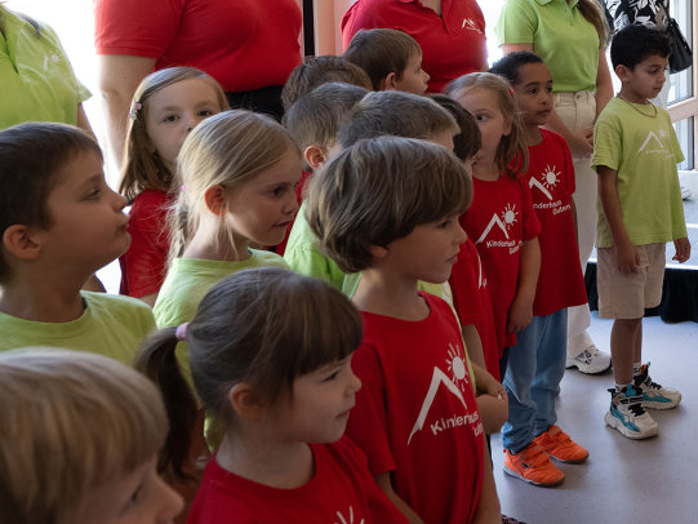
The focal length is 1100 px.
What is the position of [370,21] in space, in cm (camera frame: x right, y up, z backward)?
(6, 65, -299)

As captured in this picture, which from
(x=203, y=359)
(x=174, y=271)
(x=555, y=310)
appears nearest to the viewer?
(x=203, y=359)

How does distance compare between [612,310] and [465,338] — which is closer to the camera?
[465,338]

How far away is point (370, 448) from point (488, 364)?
0.83 meters

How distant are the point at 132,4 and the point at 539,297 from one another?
4.23 ft

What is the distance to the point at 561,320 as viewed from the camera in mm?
3044

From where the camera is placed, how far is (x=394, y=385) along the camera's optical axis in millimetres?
1553

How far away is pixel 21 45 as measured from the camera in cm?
204

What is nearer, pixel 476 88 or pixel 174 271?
pixel 174 271

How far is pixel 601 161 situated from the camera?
3.32 meters

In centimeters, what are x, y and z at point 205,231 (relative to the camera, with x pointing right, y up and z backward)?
(-23, 5, -173)

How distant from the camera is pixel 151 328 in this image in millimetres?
1549

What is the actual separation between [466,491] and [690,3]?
7072 mm

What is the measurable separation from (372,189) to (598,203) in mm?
2206

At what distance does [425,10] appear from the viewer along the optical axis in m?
3.03

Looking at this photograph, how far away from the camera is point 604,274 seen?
341cm

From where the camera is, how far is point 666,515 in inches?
110

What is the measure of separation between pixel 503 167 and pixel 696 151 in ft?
20.1

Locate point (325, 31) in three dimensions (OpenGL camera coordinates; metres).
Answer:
(-0.08, 0.78, -3.71)

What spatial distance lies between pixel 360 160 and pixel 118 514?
89 centimetres

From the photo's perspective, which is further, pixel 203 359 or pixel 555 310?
pixel 555 310

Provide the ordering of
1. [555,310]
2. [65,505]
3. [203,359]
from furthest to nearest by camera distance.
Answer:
[555,310] → [203,359] → [65,505]

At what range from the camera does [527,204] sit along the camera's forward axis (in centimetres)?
260
